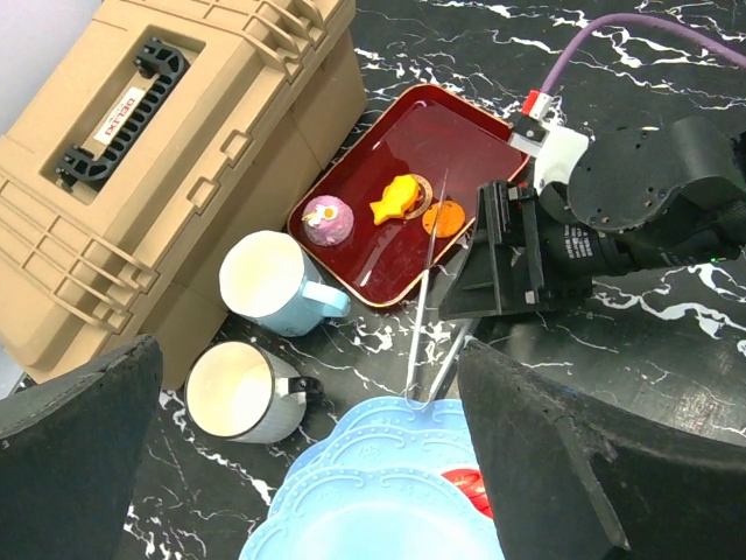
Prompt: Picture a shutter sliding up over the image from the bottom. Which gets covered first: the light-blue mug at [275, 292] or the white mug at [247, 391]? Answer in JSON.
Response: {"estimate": "the white mug"}

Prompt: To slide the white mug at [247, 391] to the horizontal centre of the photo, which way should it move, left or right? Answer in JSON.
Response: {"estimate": "right"}

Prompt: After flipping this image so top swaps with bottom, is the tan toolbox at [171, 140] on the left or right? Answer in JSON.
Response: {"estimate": "left"}

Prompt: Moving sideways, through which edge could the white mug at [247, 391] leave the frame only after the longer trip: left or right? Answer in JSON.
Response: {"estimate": "right"}

